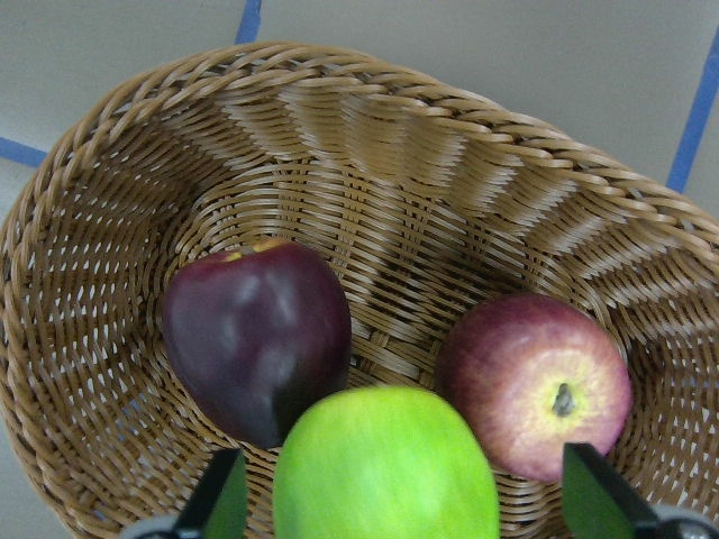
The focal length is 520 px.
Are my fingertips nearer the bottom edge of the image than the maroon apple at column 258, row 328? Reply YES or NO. YES
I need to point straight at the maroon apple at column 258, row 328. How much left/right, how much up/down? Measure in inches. 2.0 inches to the left, 1.3 inches up
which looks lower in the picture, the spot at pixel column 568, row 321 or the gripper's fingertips the gripper's fingertips
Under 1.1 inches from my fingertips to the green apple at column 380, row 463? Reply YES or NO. YES
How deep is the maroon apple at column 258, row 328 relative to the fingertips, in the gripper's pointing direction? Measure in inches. approx. 1.3 inches
